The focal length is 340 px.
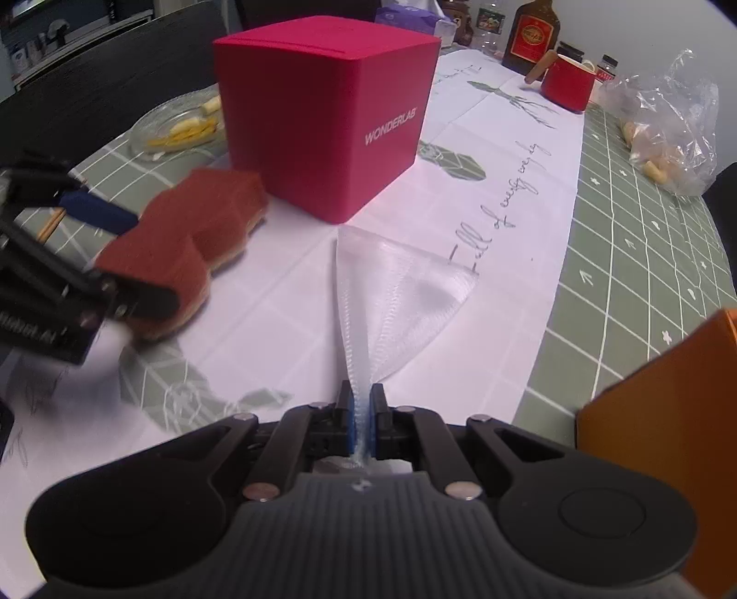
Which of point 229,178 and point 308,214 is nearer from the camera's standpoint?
point 229,178

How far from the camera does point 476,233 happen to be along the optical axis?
243 mm

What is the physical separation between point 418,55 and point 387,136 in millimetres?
62

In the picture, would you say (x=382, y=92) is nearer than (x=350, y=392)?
No

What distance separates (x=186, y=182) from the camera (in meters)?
0.202

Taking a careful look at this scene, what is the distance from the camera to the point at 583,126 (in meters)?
0.427

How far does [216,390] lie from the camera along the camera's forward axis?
16.5 centimetres

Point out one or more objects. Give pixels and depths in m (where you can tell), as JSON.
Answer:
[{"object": "clear plastic bag", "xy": [400, 295]}, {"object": "red mug", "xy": [566, 87], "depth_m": 0.429}, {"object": "red box", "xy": [322, 120], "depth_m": 0.172}, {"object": "orange box", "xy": [667, 460]}]

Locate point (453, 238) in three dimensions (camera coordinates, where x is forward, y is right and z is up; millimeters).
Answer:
(237, 65, 51)

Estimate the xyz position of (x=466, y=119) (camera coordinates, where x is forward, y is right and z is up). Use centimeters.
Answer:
(35.4, 12.4, 22.7)

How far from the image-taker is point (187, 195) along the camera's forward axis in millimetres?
192

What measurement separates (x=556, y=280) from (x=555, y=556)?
23.0 cm

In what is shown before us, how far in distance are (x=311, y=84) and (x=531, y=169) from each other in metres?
0.255

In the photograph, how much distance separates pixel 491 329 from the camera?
19.9 cm

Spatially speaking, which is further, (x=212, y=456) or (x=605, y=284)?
(x=605, y=284)

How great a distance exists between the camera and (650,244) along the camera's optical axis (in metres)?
0.275

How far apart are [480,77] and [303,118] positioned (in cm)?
47.7

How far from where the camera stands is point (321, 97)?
15.9 cm
